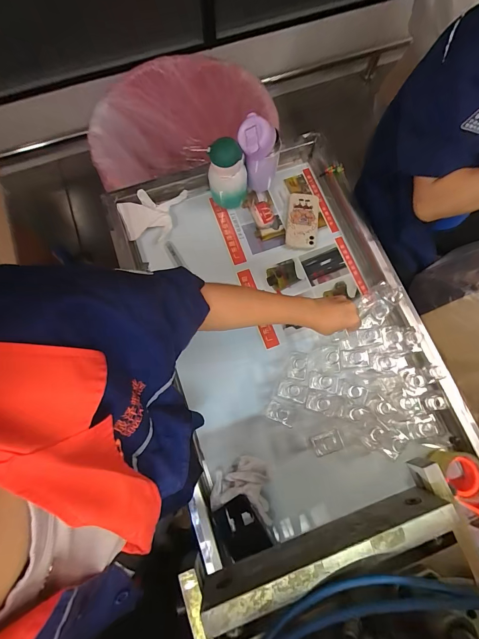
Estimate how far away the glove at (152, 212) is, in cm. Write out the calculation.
Edges: (117, 203), (179, 203)
Physical size parallel to the image plane ≈ 15.6 cm
Apparent size = 179 - 117 = 62 px
Focal length ≈ 310 px
Distance = focal length * physical size / apparent size = 310 * 15.6 / 62 = 78.0 cm
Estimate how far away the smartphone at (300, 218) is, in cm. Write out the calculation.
Edges: (304, 194), (299, 249)
Physical size parallel to the image plane ≈ 14.3 cm
Apparent size = sqrt((304 - 299)^2 + (249 - 194)^2) = 55 px
Distance = focal length * physical size / apparent size = 310 * 14.3 / 55 = 80.6 cm
